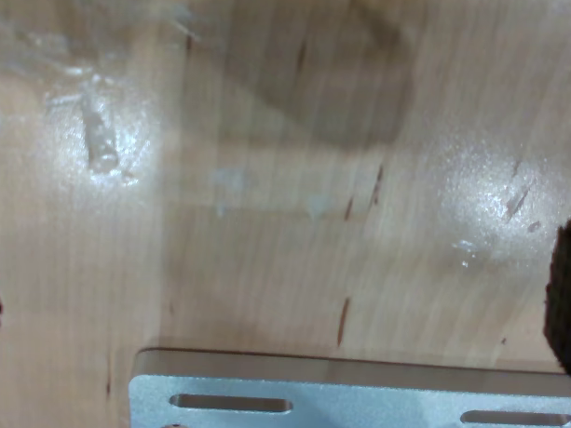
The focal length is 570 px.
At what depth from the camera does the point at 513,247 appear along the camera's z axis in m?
0.12

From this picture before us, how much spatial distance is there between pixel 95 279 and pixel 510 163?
8.5 cm

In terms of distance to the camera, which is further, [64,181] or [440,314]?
[440,314]

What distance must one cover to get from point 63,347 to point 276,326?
0.156 feet

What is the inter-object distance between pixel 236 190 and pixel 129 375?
0.187 ft

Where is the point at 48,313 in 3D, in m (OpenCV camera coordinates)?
(-0.050, 0.021, 0.122)

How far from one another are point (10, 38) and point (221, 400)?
0.09 m

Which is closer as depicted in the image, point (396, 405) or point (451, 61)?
point (451, 61)

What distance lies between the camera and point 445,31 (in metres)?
0.09

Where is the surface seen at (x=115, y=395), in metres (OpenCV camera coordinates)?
(-0.040, 0.044, 0.137)

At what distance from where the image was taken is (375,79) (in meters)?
0.10

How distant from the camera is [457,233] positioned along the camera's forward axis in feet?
0.37

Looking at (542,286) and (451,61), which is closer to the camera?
(451,61)

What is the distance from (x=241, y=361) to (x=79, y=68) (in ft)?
0.23

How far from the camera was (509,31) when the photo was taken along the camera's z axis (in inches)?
3.60

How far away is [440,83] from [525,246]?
0.04 meters

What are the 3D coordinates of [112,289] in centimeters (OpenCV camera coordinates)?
(-3.6, 1.6, 11.9)

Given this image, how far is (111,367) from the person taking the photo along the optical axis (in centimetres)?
13.2

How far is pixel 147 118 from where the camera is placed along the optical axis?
9.8 cm

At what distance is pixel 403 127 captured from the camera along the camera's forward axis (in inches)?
3.96

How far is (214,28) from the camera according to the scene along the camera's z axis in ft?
0.30
